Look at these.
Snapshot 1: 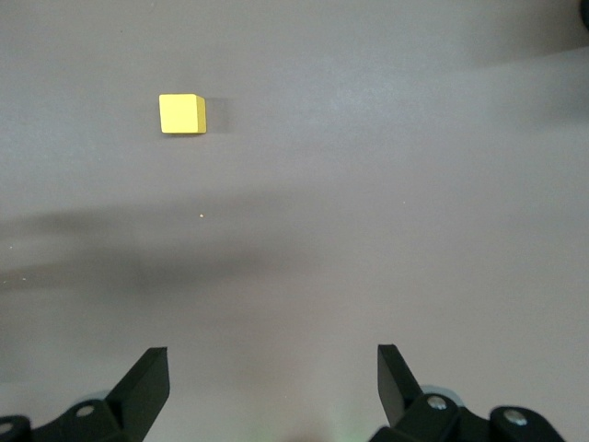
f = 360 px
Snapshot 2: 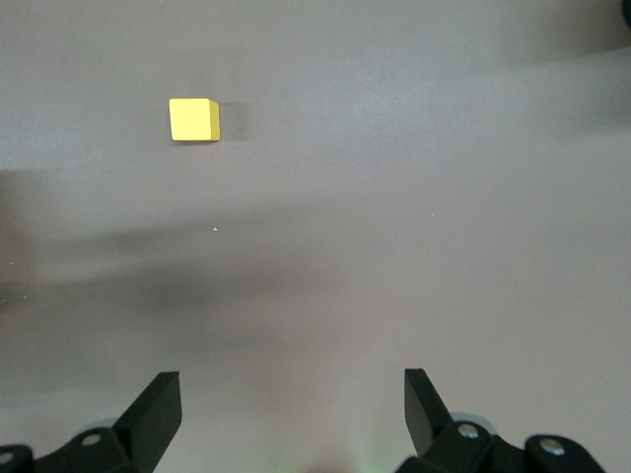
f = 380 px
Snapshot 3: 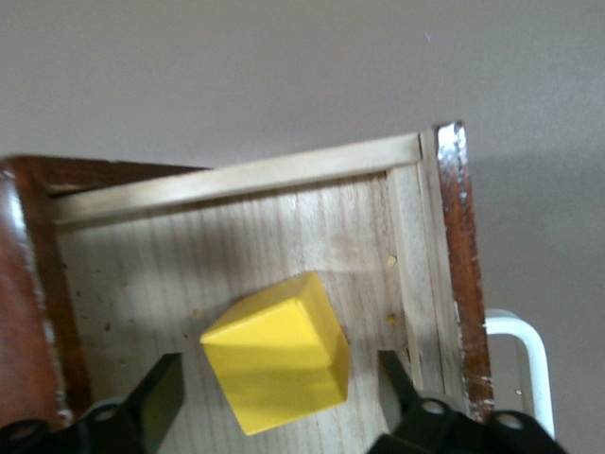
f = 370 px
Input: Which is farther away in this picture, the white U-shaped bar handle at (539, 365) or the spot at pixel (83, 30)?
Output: The spot at pixel (83, 30).
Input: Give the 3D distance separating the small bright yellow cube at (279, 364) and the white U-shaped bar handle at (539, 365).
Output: 0.11m.
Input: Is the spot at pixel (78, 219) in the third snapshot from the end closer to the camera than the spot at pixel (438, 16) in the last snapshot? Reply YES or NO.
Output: NO.
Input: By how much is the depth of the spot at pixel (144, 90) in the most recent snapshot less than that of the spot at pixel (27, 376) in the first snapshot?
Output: 0.30m.
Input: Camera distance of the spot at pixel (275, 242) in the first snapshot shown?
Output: 0.56m.
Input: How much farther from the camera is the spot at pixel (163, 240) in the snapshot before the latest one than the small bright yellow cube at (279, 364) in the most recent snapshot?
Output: 0.41m.
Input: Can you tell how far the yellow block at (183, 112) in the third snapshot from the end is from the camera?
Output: 0.47m.
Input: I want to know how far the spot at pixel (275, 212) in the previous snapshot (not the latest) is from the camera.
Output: 0.54m.
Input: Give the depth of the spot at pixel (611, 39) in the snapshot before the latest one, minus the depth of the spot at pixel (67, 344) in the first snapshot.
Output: -0.11m.
